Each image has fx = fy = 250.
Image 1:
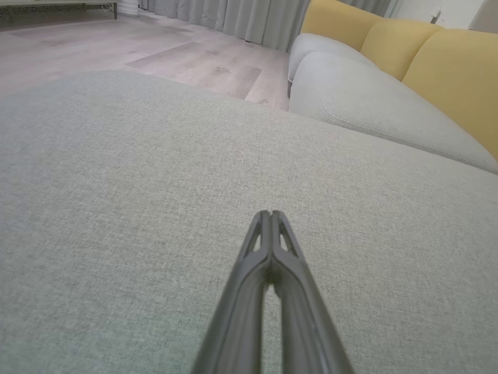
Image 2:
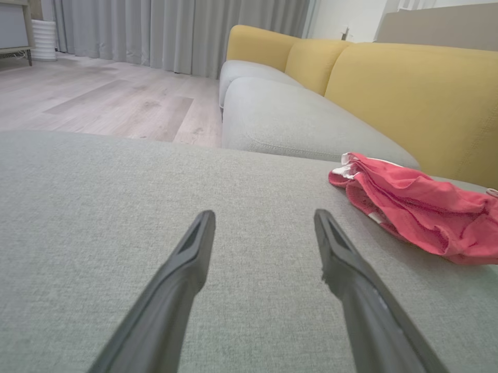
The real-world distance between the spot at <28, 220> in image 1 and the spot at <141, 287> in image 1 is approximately 88 millimeters.
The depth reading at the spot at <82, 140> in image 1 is 237 millimeters.
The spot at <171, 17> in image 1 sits 3386 millimeters from the camera.
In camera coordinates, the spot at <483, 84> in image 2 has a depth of 624 millimeters.
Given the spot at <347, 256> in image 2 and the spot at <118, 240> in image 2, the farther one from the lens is the spot at <118, 240> in image 2.
